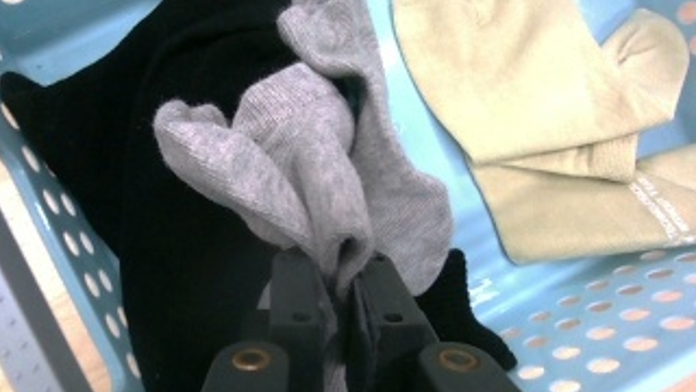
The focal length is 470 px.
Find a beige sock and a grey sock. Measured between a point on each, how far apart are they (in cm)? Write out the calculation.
Beige sock: at (542, 101), depth: about 20.4 cm
Grey sock: at (268, 164), depth: about 11.0 cm
Gap in the image plane: about 12.5 cm
Depth gap = 20.4 - 11.0 = 9.4 cm
Distance = sqrt(gap in the image plane^2 + depth gap^2) = sqrt(12.5^2 + 9.4^2) = 15.6 cm
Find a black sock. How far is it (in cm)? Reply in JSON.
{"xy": [444, 303], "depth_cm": 19.8}
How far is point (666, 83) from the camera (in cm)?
20.5
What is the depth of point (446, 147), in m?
0.210
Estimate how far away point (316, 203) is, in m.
0.104
